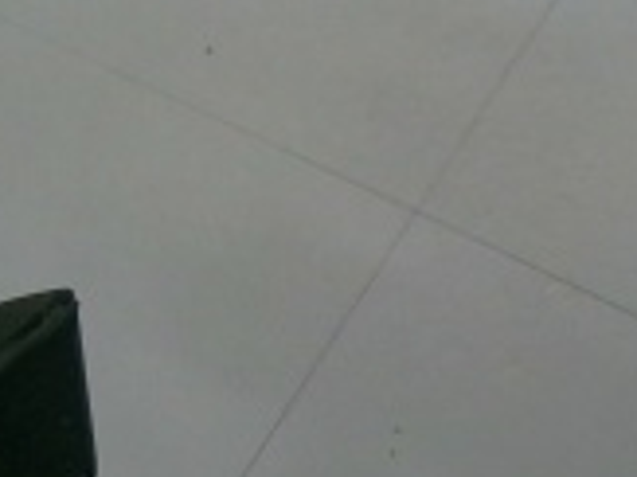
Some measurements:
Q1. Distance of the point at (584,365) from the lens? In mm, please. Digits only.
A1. 175

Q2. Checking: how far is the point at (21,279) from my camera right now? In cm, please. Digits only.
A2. 21.8

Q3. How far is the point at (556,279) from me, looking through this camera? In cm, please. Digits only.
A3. 18.5

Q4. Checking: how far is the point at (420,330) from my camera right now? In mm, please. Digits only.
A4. 187

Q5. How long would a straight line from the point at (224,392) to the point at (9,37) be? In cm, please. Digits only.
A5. 13.0

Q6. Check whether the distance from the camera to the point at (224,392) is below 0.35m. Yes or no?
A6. yes

